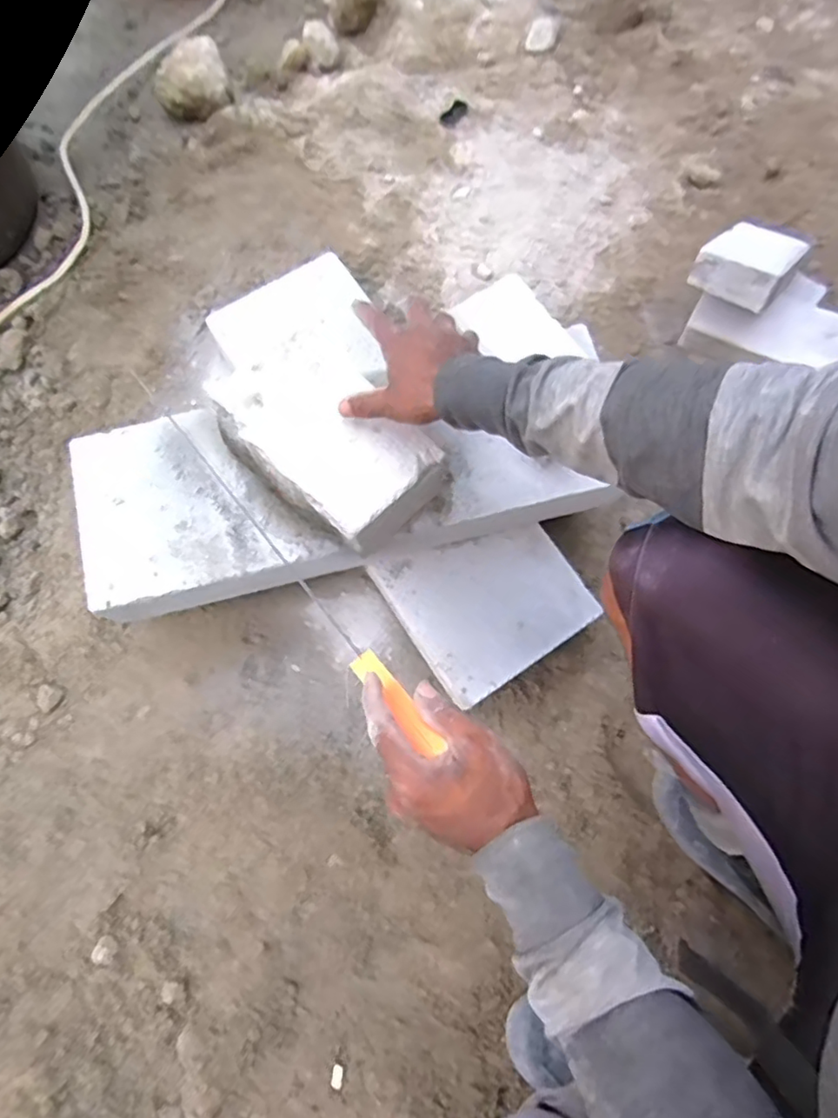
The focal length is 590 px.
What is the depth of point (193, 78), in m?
1.023
